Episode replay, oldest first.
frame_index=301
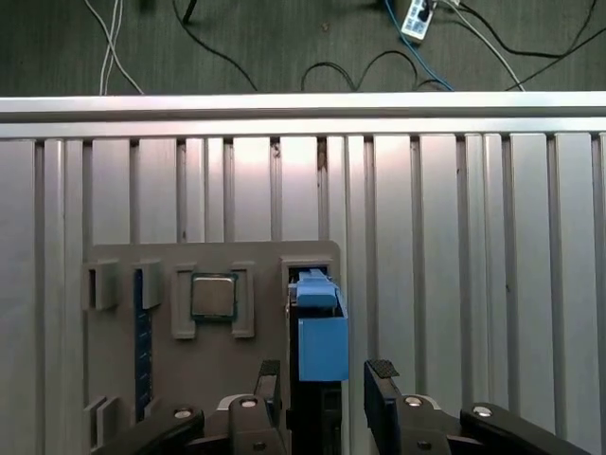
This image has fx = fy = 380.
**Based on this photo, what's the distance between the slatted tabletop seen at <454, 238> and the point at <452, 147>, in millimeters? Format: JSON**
{"result_mm": 79}

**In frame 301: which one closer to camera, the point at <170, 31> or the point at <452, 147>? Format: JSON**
{"result": "point at <452, 147>"}

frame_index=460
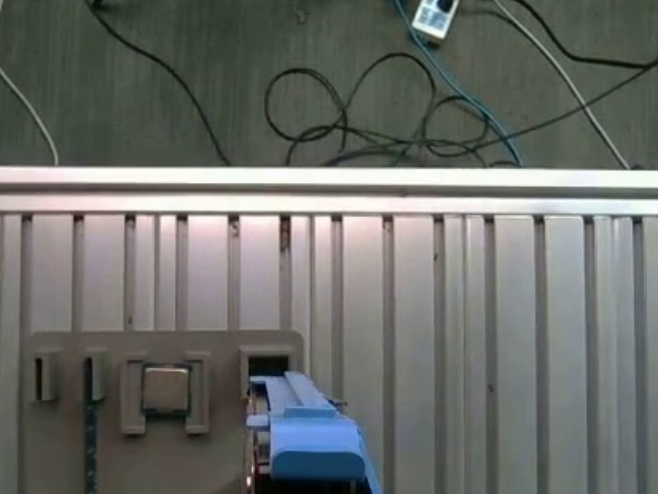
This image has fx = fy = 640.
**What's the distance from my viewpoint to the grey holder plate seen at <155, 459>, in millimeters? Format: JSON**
{"result_mm": 451}

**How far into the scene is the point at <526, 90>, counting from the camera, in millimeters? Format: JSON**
{"result_mm": 1456}

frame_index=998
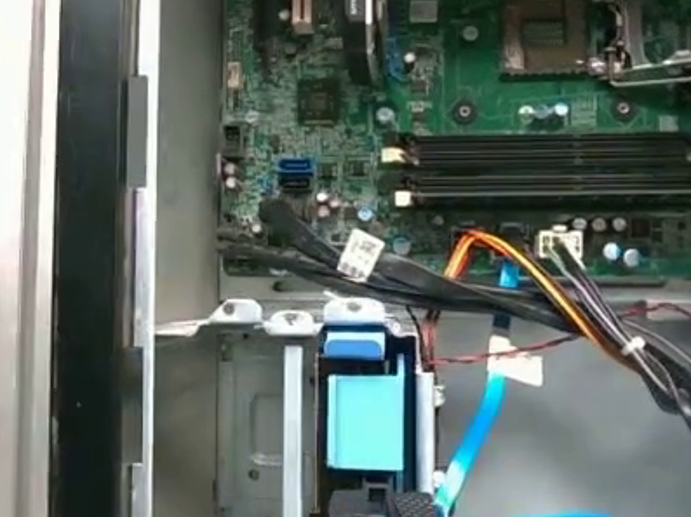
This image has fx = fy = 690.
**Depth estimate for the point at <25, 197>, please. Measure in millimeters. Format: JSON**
{"result_mm": 379}

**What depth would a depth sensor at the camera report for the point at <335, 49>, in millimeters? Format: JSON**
{"result_mm": 349}

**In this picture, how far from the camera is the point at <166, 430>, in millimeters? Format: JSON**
{"result_mm": 278}

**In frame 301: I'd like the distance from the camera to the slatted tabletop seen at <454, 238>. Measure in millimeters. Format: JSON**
{"result_mm": 322}

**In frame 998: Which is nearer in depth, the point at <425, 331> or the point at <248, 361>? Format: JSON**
{"result": "point at <425, 331>"}

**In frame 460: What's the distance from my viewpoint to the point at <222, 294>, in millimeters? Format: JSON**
{"result_mm": 482}

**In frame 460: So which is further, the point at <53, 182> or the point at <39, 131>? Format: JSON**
{"result": "point at <39, 131>"}

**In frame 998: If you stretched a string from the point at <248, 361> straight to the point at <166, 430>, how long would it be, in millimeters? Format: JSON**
{"result_mm": 86}

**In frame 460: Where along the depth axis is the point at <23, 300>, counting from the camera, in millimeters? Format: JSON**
{"result_mm": 464}

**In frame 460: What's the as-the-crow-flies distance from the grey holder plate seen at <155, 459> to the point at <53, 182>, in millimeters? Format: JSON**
{"result_mm": 227}

